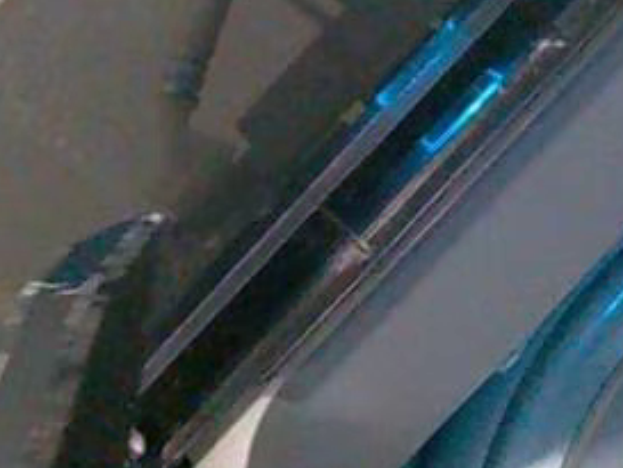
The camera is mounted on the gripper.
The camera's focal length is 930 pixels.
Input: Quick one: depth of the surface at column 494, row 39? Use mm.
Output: Estimated at 284 mm.
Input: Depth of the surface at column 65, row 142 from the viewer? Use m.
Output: Roughly 0.260 m from the viewpoint.
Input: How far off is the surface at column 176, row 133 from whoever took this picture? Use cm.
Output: Close to 27.0 cm.
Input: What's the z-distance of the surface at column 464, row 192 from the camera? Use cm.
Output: 28.5 cm, roughly.
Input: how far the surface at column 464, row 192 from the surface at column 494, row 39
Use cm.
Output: Straight line: 4.8 cm.
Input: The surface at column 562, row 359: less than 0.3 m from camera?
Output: No.
